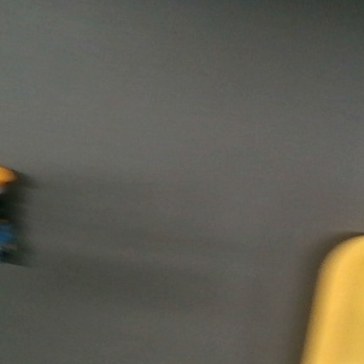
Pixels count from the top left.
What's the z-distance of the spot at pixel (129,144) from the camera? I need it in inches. 14.8 inches
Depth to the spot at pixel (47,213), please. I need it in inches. 15.6 inches
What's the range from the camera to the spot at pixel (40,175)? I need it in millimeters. 392 millimeters
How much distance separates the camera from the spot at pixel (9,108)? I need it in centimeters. 38.7 centimeters
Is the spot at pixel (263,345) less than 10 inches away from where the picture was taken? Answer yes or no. no
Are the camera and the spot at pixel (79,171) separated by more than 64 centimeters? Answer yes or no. no
